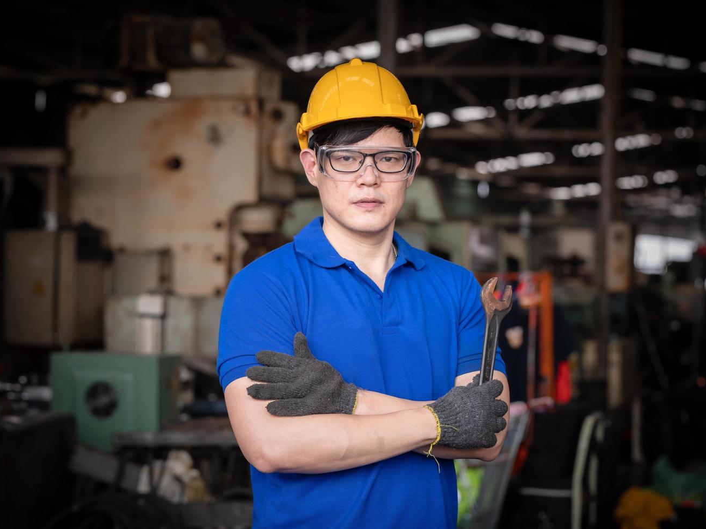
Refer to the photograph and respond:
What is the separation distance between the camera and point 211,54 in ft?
12.2

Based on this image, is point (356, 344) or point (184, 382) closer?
point (356, 344)

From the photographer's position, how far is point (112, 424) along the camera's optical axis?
3.07m

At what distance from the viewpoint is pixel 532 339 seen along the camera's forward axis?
154 inches

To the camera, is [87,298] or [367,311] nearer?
[367,311]

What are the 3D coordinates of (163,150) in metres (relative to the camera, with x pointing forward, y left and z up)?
(3.64, 0.90, 0.54)

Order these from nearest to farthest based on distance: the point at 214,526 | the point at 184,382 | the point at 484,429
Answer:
the point at 484,429, the point at 214,526, the point at 184,382

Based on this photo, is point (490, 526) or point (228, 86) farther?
point (228, 86)

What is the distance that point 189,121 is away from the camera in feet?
11.8

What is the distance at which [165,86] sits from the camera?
9147 mm

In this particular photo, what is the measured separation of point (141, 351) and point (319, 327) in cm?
210

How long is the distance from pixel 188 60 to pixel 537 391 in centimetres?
244

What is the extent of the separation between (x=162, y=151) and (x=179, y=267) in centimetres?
56

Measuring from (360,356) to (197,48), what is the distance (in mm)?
2795

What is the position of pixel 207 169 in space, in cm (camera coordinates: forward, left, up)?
(360, 69, 45)

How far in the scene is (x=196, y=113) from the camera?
11.8ft

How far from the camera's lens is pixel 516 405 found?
10.5 feet

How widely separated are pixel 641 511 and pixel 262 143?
256 centimetres

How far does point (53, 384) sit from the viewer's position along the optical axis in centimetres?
314

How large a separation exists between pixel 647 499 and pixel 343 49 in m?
6.74

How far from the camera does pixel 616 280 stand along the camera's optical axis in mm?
5789

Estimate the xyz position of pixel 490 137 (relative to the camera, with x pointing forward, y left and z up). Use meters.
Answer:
(9.91, -1.80, 1.65)

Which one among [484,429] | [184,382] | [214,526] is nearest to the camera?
[484,429]
